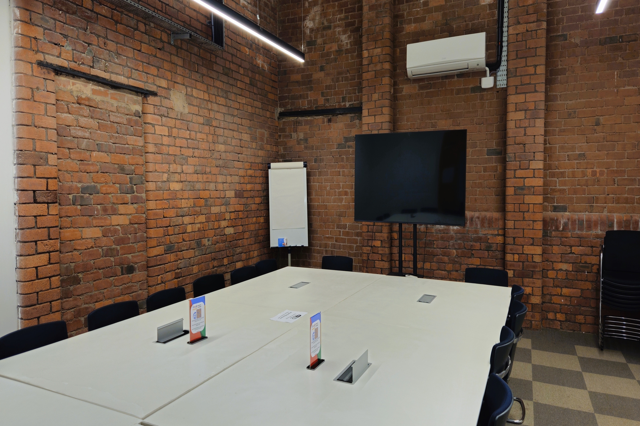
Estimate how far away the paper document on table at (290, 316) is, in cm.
281.4
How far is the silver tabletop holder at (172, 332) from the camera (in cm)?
239.8
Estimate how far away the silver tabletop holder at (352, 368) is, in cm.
188.4
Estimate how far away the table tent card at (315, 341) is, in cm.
199.6
